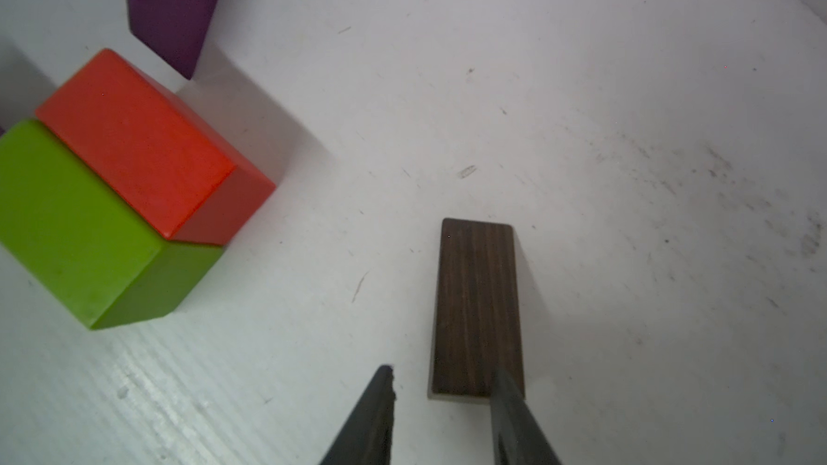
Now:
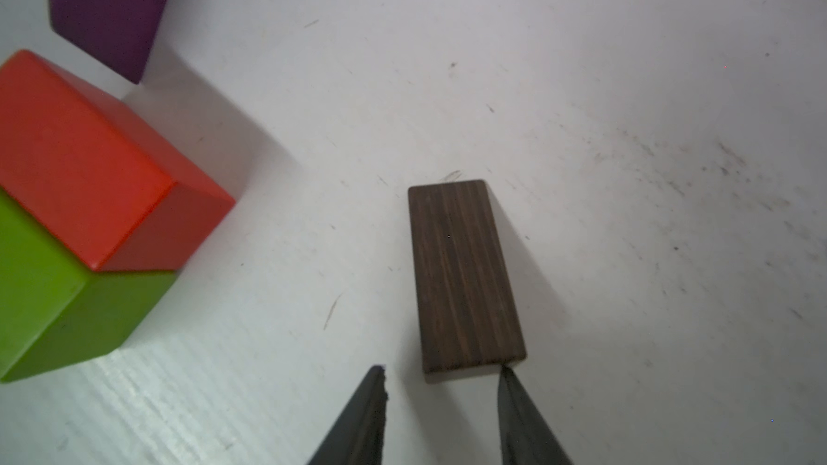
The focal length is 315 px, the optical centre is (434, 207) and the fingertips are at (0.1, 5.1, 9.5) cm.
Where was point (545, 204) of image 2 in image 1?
[550, 198]
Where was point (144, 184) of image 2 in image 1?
[210, 166]
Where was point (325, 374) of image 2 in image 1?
[353, 341]
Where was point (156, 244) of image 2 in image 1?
[212, 221]
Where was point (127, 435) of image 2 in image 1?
[179, 388]
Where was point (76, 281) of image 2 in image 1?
[153, 246]
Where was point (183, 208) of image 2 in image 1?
[237, 190]
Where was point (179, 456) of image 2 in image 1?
[224, 408]
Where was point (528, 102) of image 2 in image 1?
[537, 106]
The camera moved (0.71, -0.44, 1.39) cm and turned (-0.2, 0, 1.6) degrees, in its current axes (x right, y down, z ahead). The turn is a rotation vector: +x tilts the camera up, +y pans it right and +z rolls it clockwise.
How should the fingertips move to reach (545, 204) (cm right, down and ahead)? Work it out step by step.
In image 1: (550, 198)
Lens distortion: small
With the camera's turn undone = (550, 198) rotated by (0.2, 0, -1.6) degrees = (550, 194)
Shift in y = 194 - 204 = -10 px
Pixels from centre = 194 - 207 = -13 px
Depth = (focal length * move down - pixels from centre * move ahead) / shift = (315 * (-0.44) - (-13) * 1.39) / (-10) = (-138.6 - (-18.07)) / (-10) = -120.53 / (-10) = 12.1 cm
Right of the camera = (x - centre x) * depth / focal length = (545 - 434) * 12.1 / 315 = 4.3 cm
Down from the camera = (y - centre y) * depth / focal length = (204 - 207) * 12.1 / 315 = -0.1 cm
Offset = (right, down, depth) - fingertips = (4.3, -0.1, 12.1) - (0.1, 5.1, 9.5) = (4.2, -5.2, 2.6) cm
If I closed now, would that point be between the fingertips? no
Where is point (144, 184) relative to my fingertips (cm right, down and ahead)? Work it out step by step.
In image 1: (210, 166)
Lens distortion: small
With the camera's turn undone = (210, 166) rotated by (0.2, 0, -1.6) degrees = (209, 171)
Shift in x = 209 - 144 = 65 px
Pixels from centre = 209 - 434 = -225 px
Depth = (focal length * move right - pixels from centre * move ahead) / shift = (315 * 0.71 - (-225) * 1.39) / 65 = (223.65 - (-312.75)) / 65 = 536.4 / 65 = 8.3 cm
Right of the camera = (x - centre x) * depth / focal length = (144 - 434) * 8.3 / 315 = -7.6 cm
Down from the camera = (y - centre y) * depth / focal length = (184 - 207) * 8.3 / 315 = -0.6 cm
Offset = (right, down, depth) - fingertips = (-7.6, -0.6, 8.3) - (0.1, 5.1, 9.5) = (-7.7, -5.7, -1.2) cm
If I closed now, would that point be between the fingertips? no
